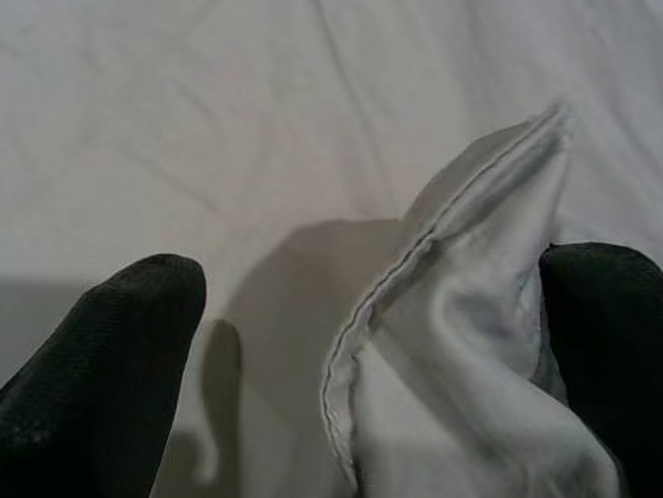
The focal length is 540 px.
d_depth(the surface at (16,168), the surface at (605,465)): 2 inches.
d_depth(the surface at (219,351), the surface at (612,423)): 2 inches.
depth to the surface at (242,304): 5 inches.
